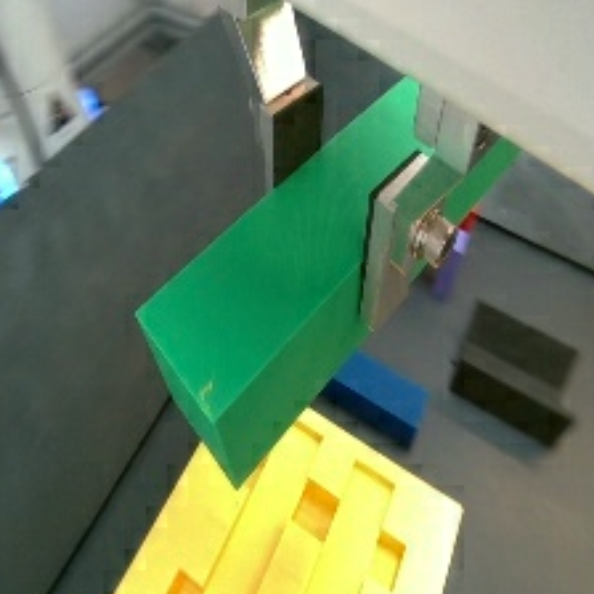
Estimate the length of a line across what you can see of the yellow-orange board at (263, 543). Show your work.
Actual size ≈ 25.8 cm
Endpoints: (144, 543), (452, 543)
Size in pixels = 452 − 144 = 308 px
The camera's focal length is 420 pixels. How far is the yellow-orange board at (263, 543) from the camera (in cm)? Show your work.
Depth = focal length × actual size ÷ size in pixels = 420 × 25.8 ÷ 308 = 35.2 cm
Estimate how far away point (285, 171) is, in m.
0.156
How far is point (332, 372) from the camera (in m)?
0.162
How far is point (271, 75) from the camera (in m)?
0.146
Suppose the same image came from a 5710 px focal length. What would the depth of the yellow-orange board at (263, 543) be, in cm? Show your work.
Depth = focal length × actual size ÷ size in pixels = 5710 × 25.8 ÷ 308 = 478.3 cm
